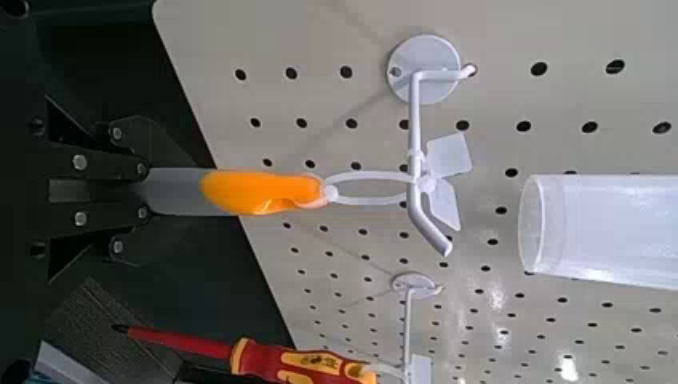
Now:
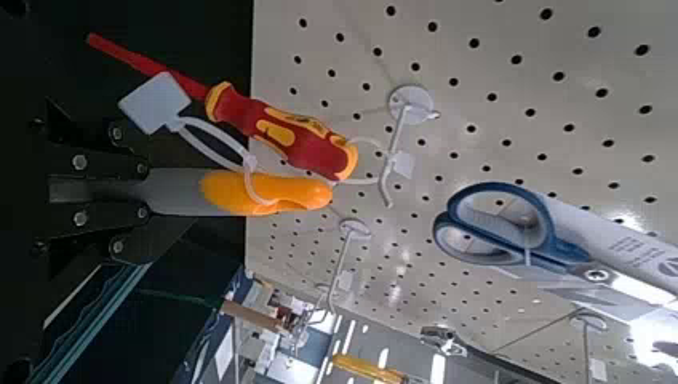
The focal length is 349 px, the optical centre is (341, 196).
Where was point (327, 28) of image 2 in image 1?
[315, 250]
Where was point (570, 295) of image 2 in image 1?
out of view
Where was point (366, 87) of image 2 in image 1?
[368, 277]
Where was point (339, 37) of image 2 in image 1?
[329, 252]
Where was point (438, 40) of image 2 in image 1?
[414, 242]
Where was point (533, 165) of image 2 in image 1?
[557, 306]
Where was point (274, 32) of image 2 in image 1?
[274, 259]
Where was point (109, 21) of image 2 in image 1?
[149, 264]
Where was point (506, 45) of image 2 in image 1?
[477, 235]
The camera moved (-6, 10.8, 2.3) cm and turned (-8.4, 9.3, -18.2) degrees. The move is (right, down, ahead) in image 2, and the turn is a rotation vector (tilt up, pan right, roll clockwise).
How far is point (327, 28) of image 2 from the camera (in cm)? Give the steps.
In image 1: (315, 250)
Lens distortion: small
Corrected for the turn = (315, 250) rotated by (8.4, -9.3, 18.2) degrees = (250, 180)
Parallax in y = 180 - 28 = 152 px
Pixels from centre = 180 - 196 = -16 px
Depth = (focal length × move down - pixels from centre × move ahead) / parallax = (349 × 10.8 - (-16) × 2.3) / 152 = (3769.2 - (-36.8)) / 152 = 3806 / 152 = 25.0 cm
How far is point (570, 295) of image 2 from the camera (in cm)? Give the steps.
In image 1: out of view, so can't triangulate
Depth by eye ≈ 23.6 cm
